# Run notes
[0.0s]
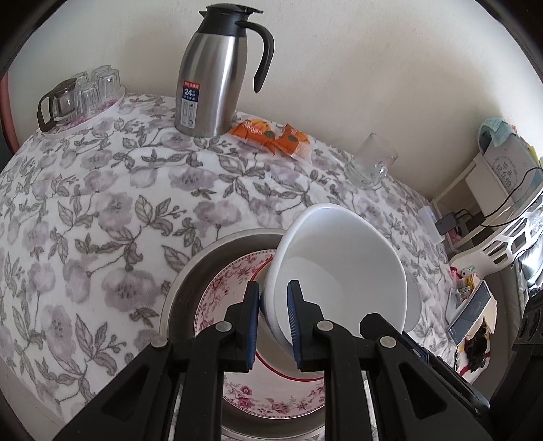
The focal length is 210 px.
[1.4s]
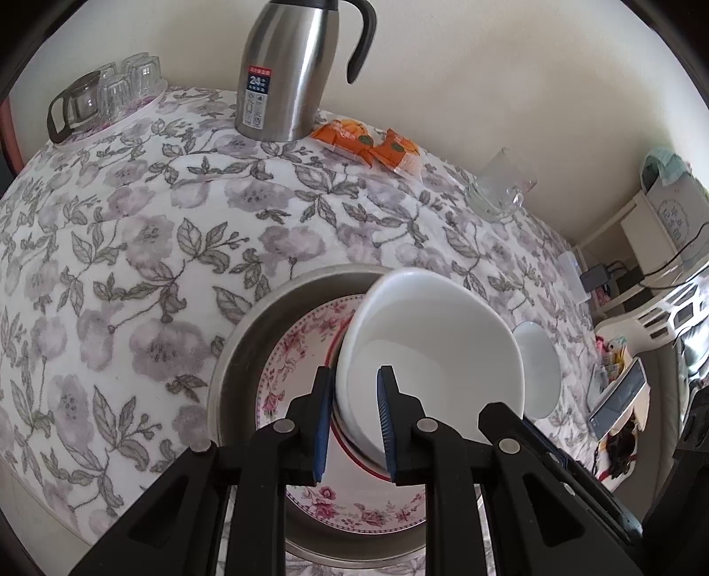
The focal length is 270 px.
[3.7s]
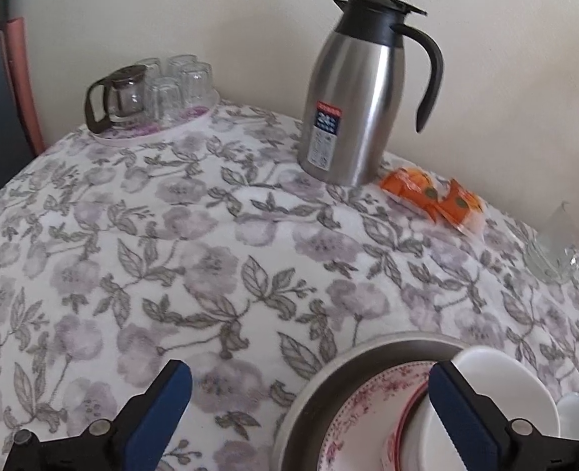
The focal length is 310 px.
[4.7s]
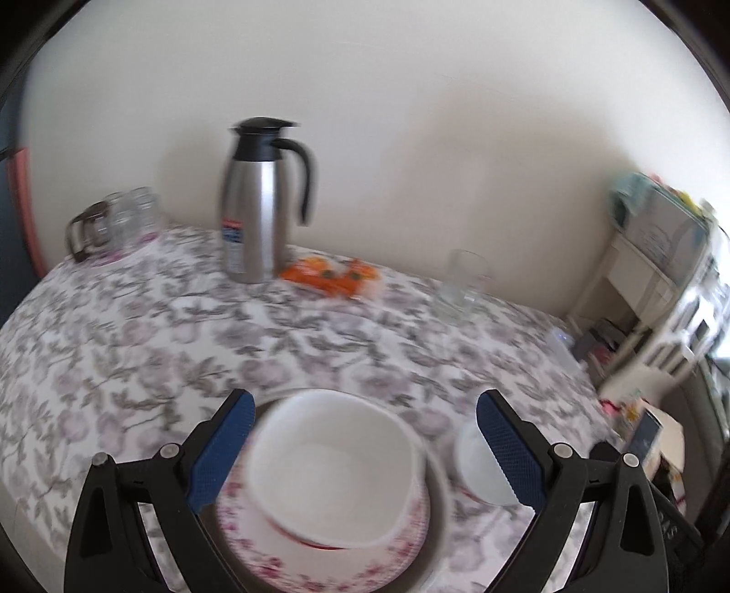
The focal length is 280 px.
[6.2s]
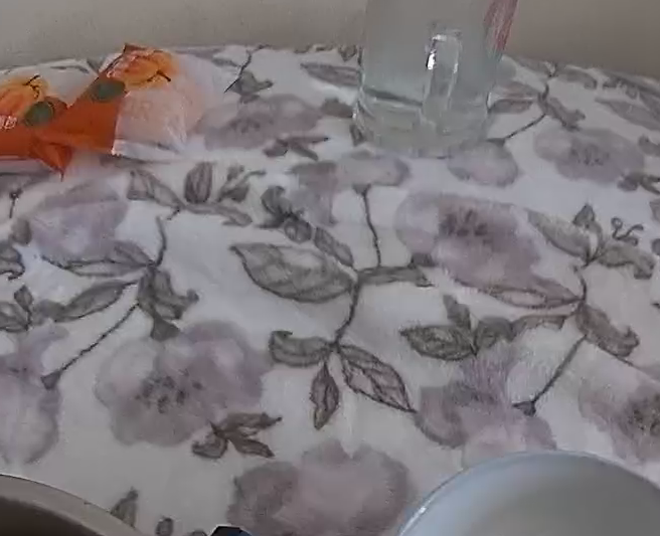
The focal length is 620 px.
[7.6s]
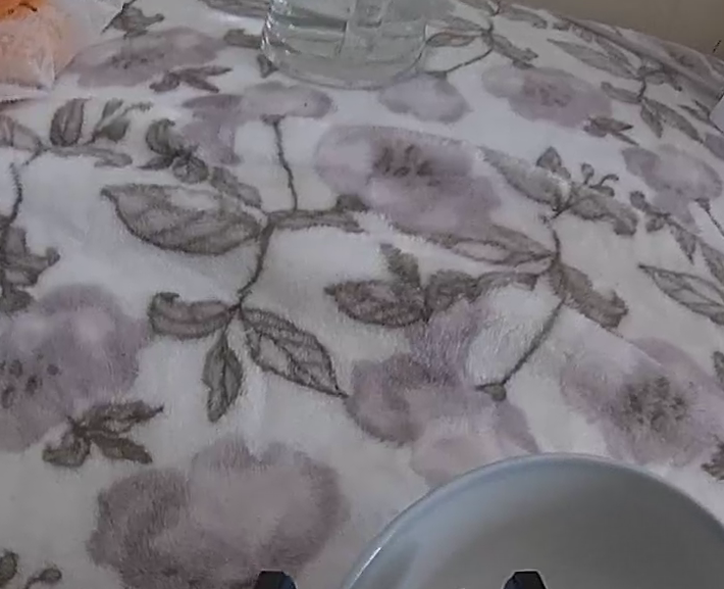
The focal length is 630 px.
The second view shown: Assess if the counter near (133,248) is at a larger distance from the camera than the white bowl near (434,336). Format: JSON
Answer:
{"answer": true}
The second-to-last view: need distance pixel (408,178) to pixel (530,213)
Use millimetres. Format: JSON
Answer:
{"answer_mm": 71}
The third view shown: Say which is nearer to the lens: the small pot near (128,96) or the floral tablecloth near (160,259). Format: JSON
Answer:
{"answer": "floral tablecloth"}
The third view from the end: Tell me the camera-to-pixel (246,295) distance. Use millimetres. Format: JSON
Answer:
{"answer_mm": 438}
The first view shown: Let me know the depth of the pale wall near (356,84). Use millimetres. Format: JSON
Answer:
{"answer_mm": 386}
